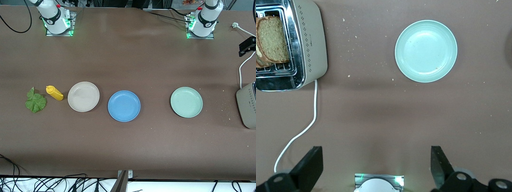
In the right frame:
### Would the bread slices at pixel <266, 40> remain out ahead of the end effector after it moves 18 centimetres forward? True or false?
True.

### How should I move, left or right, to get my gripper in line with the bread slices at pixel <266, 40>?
Left.

